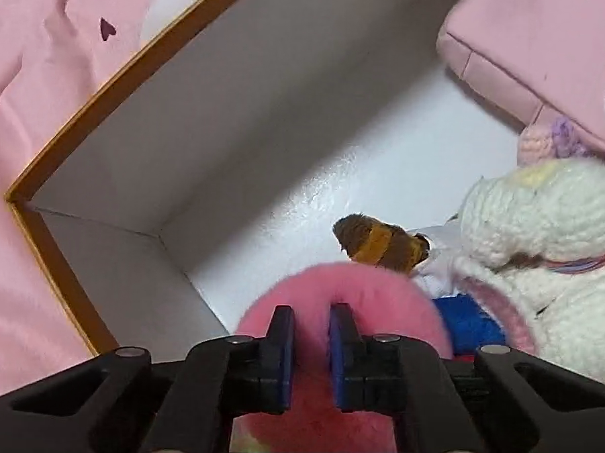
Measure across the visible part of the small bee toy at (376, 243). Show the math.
Actual size: about 3.6 cm
Edges: (333, 230), (426, 258)
Size in pixels = sqrt((426 - 333)^2 + (258 - 230)^2) = 97 px
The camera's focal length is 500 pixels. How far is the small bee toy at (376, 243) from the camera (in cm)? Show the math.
Distance = focal length * actual size / size in pixels = 500 * 3.6 / 97 = 18.6 cm
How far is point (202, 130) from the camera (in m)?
0.21
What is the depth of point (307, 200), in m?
0.25
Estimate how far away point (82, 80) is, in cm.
26.2
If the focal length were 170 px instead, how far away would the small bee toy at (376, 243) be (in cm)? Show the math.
Distance = focal length * actual size / size in pixels = 170 * 3.6 / 97 = 6.3 cm
